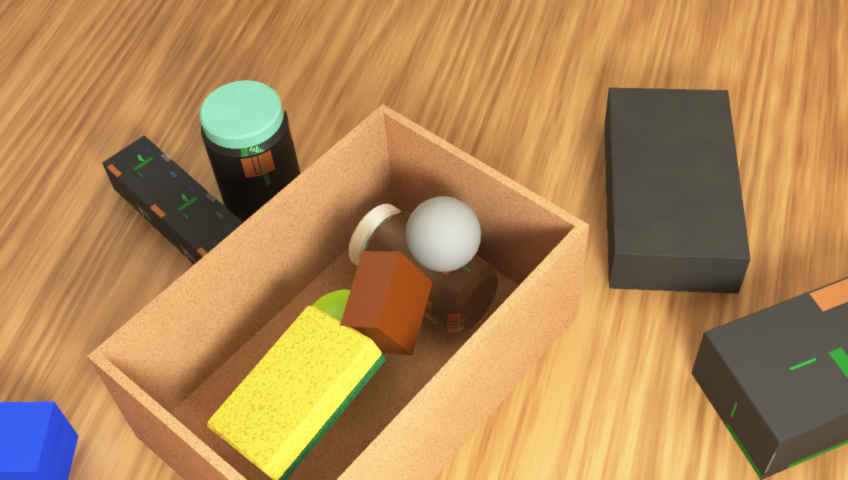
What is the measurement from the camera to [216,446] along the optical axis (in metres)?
0.77

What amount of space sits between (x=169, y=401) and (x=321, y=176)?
0.21 m

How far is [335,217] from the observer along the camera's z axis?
2.746 feet

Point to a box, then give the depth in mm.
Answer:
(673, 192), 839 mm

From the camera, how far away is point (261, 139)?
2.726 ft

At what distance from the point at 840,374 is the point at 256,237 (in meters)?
0.43

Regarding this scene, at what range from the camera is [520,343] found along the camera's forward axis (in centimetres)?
74.9

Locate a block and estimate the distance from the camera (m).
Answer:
(387, 301), 0.702 m

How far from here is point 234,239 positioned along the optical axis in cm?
74.3

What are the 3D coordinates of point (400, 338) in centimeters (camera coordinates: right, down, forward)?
(-1.6, 6.9, 71.6)

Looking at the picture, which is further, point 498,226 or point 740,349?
point 498,226

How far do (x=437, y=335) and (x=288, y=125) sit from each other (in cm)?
21.7

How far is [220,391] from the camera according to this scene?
2.627 ft

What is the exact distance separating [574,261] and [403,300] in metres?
0.13

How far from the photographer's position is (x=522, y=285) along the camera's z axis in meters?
0.70

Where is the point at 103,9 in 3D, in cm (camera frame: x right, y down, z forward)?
(-34.5, -24.8, 109.7)

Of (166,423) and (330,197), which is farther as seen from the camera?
(330,197)

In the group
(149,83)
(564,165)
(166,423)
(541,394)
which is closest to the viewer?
(166,423)

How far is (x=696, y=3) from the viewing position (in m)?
1.05
